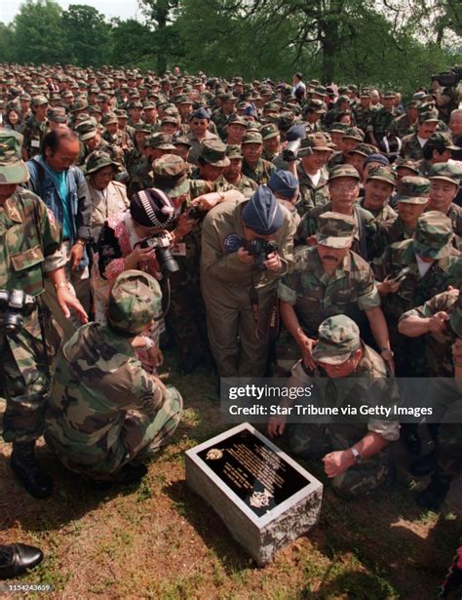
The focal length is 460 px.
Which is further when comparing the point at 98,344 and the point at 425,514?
the point at 425,514

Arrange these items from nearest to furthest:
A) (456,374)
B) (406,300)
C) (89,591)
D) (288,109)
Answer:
(89,591), (456,374), (406,300), (288,109)

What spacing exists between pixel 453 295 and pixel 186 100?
9503 millimetres

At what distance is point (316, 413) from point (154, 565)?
5.39ft

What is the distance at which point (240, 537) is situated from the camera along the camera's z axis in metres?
3.03

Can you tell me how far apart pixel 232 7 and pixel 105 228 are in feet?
90.6

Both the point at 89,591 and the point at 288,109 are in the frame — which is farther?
the point at 288,109

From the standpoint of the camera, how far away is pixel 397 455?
13.5ft

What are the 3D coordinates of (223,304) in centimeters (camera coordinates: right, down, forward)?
(-7, 5, 427)

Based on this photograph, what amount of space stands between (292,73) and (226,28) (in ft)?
15.6

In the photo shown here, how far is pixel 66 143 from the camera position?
3963 millimetres

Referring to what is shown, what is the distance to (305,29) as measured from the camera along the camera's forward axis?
82.3 feet

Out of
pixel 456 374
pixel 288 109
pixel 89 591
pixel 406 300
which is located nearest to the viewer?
pixel 89 591

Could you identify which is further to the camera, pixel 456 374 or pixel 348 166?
pixel 348 166

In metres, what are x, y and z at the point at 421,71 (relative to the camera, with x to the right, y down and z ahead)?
(9.83, -11.76, 23.70)

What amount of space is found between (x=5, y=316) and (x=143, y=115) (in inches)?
343

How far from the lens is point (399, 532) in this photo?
3.34 m

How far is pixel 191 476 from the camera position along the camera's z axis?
3402mm

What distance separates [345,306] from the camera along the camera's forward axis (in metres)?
3.88

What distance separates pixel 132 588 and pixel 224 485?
812 millimetres

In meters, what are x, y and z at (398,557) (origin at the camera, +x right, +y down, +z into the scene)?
(1.14, 1.76, 3.14)

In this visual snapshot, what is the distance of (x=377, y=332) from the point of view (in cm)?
382

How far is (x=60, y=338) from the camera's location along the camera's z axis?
412cm
